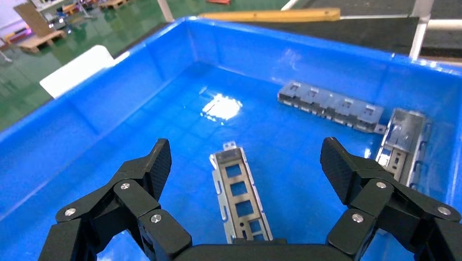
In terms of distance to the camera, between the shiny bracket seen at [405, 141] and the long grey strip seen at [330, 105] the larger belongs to the long grey strip.
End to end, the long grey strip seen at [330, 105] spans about 12 cm.
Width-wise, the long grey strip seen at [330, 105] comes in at 3 cm.
